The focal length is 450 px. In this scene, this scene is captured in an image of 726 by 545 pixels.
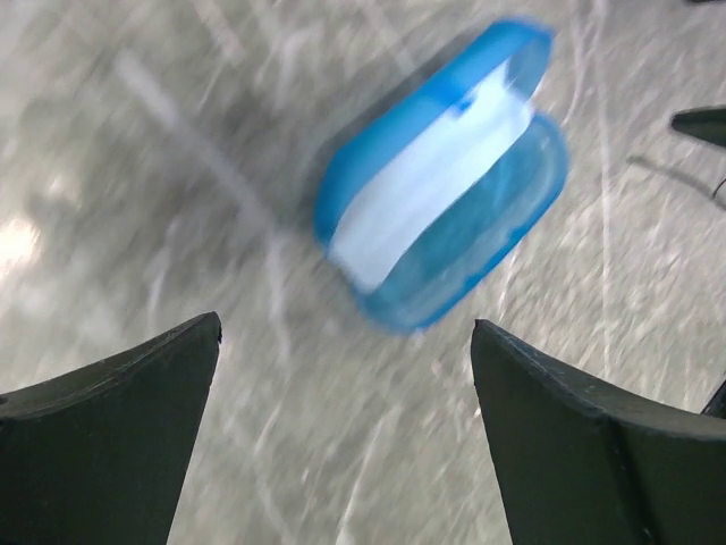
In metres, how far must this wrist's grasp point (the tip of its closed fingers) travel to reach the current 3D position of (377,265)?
0.078

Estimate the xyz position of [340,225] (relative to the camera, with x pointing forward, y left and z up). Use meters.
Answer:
(0.203, 0.009, 0.023)

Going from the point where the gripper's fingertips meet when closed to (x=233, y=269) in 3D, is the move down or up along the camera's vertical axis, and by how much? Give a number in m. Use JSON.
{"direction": "up", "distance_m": 0.020}

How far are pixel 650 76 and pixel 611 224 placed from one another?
4.39 inches

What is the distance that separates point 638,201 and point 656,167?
32 mm

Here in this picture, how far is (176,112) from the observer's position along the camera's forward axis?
0.606 ft

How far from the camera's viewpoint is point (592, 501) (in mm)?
71

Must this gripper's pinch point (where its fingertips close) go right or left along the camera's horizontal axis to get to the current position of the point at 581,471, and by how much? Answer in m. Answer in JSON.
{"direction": "right", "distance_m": 0.043}

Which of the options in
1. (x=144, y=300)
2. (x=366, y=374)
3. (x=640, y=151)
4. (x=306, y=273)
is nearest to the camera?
(x=144, y=300)

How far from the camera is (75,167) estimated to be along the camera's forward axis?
17.2 centimetres

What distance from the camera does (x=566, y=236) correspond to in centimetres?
31.6

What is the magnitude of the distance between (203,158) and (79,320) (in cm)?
8.6

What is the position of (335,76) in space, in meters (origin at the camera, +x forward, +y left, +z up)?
(0.214, 0.013, 0.096)

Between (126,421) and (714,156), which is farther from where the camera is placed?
(714,156)

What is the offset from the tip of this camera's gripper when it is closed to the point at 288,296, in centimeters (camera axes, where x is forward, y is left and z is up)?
(7.5, 3.1, 0.7)

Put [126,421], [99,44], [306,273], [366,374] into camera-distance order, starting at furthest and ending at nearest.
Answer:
[366,374] > [306,273] > [99,44] > [126,421]

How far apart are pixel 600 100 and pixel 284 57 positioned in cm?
22.8

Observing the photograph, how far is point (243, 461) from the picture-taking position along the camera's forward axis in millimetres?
231

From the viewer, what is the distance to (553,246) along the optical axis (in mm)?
312

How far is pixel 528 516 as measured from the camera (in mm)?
98

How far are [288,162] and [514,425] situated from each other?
155 millimetres

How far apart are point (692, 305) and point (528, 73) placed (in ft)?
1.055

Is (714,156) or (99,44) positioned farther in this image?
(714,156)

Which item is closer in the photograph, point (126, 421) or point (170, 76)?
point (126, 421)

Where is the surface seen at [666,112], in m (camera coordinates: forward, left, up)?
(0.344, -0.239, 0.127)

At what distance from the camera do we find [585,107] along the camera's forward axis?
0.300 meters

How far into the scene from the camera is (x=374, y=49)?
221 millimetres
